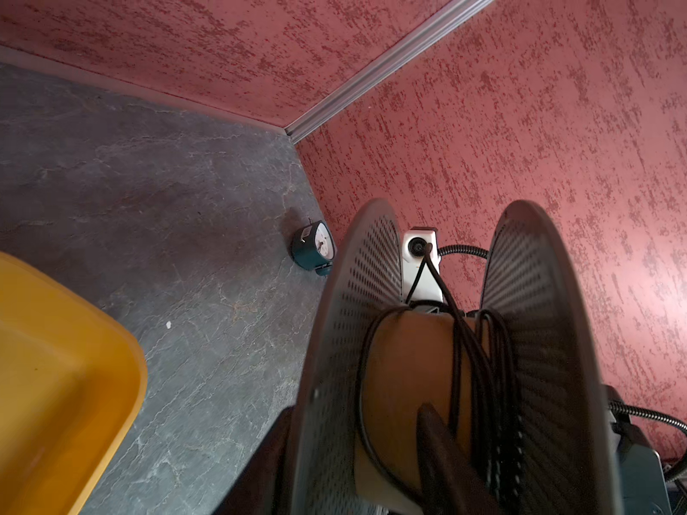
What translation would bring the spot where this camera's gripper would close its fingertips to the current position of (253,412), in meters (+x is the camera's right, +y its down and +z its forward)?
(-0.121, 0.139, 0.292)

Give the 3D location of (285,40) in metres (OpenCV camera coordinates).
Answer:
(-0.091, -0.324, 0.467)

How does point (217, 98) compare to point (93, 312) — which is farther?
point (217, 98)

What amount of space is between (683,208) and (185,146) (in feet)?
2.869

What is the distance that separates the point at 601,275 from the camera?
0.580 m

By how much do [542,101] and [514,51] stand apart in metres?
0.109

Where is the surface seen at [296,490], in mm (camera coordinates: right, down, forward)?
(-11, 54, 73)

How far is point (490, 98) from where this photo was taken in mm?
595

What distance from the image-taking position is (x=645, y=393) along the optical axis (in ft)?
1.938

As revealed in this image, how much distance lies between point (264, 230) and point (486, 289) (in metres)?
0.440

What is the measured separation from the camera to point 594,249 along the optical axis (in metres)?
0.576

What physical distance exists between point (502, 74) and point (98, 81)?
0.677 m

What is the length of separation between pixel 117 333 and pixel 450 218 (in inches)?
24.89

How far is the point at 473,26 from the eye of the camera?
58.1 centimetres

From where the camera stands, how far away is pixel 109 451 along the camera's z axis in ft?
0.687

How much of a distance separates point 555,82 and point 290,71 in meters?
0.516

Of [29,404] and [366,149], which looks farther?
[366,149]

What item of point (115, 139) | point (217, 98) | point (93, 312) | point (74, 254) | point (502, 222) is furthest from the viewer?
point (217, 98)

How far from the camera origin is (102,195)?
32.6cm

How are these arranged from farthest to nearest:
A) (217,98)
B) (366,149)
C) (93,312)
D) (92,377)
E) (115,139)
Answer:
(366,149) > (217,98) > (115,139) > (92,377) > (93,312)

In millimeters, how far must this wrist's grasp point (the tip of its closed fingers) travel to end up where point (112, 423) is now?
230

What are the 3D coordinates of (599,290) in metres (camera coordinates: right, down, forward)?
(0.543, 0.066, 0.587)

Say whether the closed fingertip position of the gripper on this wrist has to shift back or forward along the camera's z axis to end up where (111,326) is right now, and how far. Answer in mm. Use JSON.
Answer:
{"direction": "forward", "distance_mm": 141}

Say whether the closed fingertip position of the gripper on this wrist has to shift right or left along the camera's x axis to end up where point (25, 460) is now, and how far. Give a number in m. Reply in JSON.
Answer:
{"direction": "left", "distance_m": 0.229}

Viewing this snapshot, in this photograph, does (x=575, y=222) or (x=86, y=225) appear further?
(x=575, y=222)

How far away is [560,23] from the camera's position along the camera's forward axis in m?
0.526

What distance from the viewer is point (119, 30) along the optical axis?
0.344 metres
